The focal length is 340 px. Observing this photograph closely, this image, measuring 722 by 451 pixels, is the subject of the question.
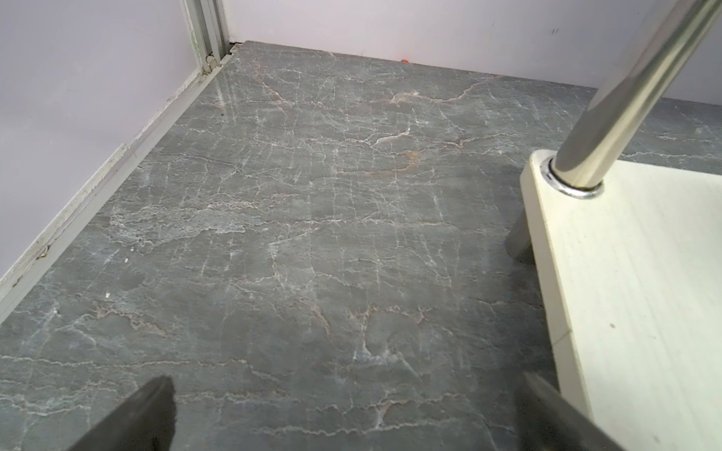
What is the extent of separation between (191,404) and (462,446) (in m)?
0.13

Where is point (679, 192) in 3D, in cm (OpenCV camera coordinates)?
(16.8, -1.7, 19.6)

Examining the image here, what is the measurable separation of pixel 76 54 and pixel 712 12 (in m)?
0.39

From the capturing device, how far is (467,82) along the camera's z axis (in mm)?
375

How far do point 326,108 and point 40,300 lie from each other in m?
0.26

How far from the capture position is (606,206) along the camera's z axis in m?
0.18

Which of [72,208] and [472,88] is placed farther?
[472,88]

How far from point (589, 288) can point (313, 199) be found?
175 mm

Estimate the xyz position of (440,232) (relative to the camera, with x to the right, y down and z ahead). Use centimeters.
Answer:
(5.6, 0.4, 25.2)

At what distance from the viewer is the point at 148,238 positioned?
228 mm

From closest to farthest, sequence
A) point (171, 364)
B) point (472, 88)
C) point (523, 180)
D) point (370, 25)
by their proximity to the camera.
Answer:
point (171, 364)
point (523, 180)
point (472, 88)
point (370, 25)

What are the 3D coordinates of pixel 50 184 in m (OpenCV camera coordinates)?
(-0.252, -0.031, 0.261)

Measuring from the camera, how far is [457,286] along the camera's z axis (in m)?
0.23

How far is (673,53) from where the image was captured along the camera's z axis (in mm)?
134

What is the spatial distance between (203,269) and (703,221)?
0.900 ft

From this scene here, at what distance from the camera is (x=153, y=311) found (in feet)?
0.65

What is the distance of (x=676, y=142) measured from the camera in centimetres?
33.7

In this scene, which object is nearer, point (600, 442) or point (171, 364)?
point (600, 442)

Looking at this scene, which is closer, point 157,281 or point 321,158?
point 157,281

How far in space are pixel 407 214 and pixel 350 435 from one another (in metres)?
0.14

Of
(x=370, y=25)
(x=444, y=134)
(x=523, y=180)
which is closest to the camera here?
(x=523, y=180)

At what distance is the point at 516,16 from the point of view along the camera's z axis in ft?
1.21

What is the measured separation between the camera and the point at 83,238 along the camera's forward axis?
224 millimetres
